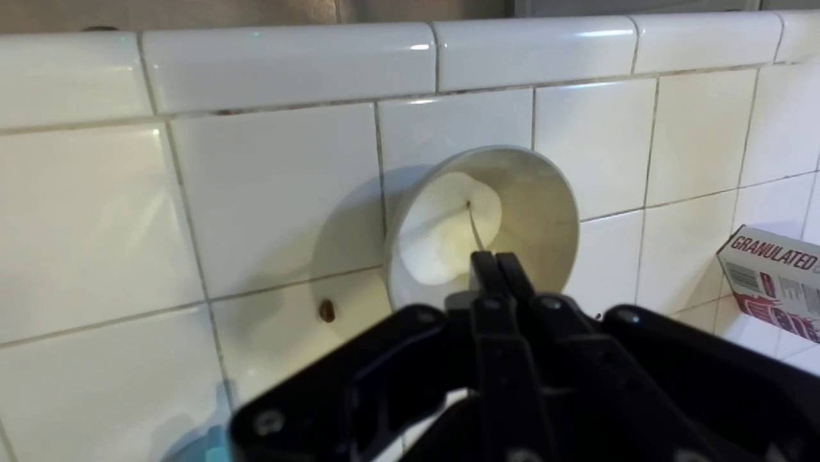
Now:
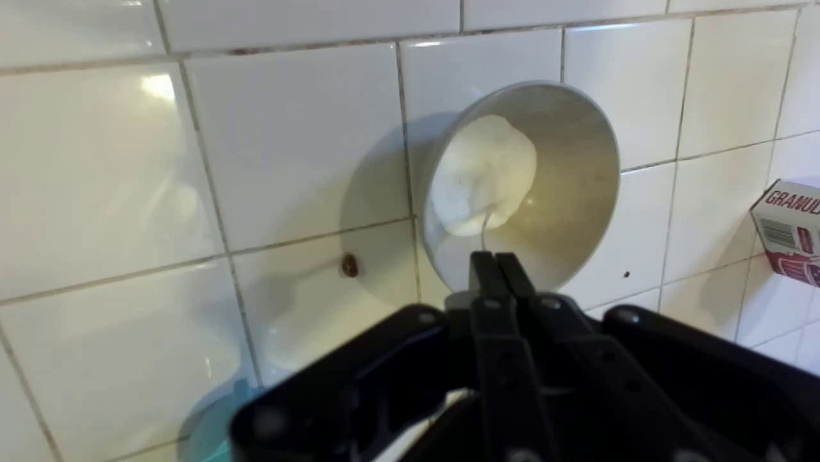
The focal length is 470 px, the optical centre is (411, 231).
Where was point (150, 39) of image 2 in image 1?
[138, 102]
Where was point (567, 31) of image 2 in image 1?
[538, 90]
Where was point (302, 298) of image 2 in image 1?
[279, 341]
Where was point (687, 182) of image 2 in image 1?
[655, 228]
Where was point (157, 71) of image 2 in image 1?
[144, 129]
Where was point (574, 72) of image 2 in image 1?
[544, 128]
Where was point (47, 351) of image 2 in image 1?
[25, 396]
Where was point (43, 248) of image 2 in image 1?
[26, 296]
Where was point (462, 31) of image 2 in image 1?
[438, 91]
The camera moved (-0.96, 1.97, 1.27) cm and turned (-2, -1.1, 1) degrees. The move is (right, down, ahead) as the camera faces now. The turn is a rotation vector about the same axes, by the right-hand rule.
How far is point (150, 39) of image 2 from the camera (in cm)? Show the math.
In image 1: (138, 102)
Lens distortion: small
Without the rotation = (138, 102) rotated by (2, 1.1, -1) degrees = (145, 90)
Parallax in y = 90 - 39 = 51 px
Pixels from centre = 90 - 231 = -141 px
Depth = (focal length * move down - pixels from centre * move ahead) / parallax = (470 * 1.97 - (-141) * 1.27) / 51 = (925.9 - (-179.07)) / 51 = 1104.97 / 51 = 21.7 cm
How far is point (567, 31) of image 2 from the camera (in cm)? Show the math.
In image 1: (538, 90)
Lens distortion: small
Without the rotation = (538, 90) rotated by (2, 1.1, -1) degrees = (547, 69)
Parallax in y = 69 - 31 = 38 px
Pixels from centre = 69 - 231 = -162 px
Depth = (focal length * move down - pixels from centre * move ahead) / parallax = (470 * 1.97 - (-162) * 1.27) / 38 = (925.9 - (-205.74)) / 38 = 1131.64 / 38 = 29.8 cm
